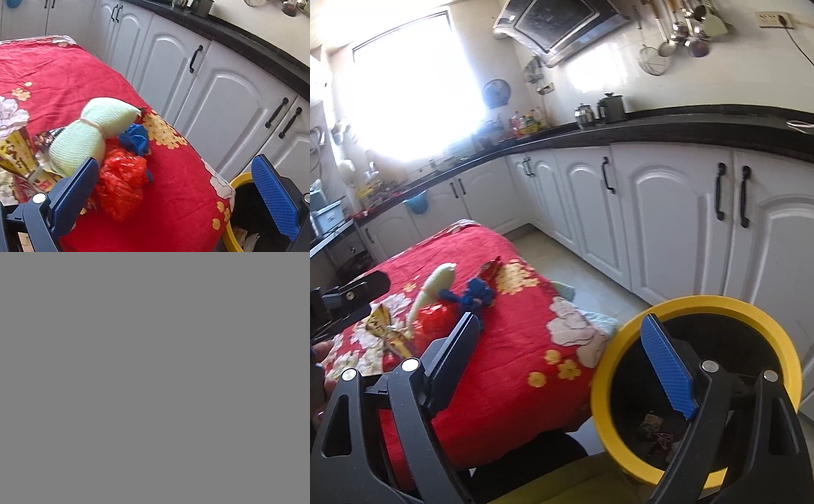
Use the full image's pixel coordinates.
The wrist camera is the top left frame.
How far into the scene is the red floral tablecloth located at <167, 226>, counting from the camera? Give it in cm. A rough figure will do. 22 centimetres.
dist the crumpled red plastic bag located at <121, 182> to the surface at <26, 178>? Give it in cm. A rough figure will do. 11 centimetres.
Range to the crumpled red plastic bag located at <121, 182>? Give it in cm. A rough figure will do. 18 centimetres.
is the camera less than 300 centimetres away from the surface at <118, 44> Yes.
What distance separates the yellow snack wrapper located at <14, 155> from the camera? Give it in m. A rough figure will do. 0.16 metres.
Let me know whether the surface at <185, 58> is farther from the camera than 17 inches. Yes.
